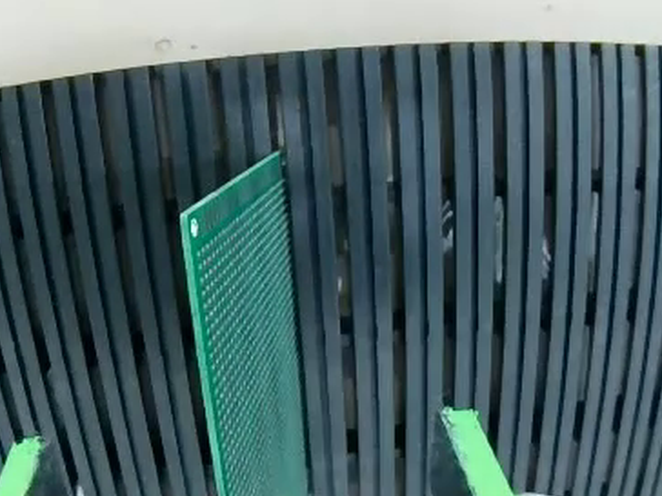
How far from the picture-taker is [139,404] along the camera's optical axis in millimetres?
198

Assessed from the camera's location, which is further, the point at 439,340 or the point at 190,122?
the point at 439,340

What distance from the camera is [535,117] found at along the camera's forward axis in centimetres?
18.3

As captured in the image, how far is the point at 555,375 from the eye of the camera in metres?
0.206

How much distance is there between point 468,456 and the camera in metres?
0.121

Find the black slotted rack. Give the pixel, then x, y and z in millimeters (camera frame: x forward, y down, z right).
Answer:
(551, 275), at (199, 8, 69)

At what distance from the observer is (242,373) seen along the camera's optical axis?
145 mm

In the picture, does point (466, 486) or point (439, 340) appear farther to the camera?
point (439, 340)

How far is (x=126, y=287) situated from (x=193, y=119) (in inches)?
2.15

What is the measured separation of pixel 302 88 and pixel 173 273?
0.214 ft

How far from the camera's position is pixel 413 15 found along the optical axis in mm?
193

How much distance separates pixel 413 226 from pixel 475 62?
0.164ft

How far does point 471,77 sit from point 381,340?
8.2cm

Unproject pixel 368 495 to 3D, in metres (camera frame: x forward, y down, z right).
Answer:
(0.214, 0.084, 0.014)

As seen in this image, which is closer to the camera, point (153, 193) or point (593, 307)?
point (153, 193)

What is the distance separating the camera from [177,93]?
0.173 m

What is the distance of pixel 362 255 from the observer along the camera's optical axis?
19.0cm

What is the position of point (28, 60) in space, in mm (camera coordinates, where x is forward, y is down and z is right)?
(186, -60, -94)
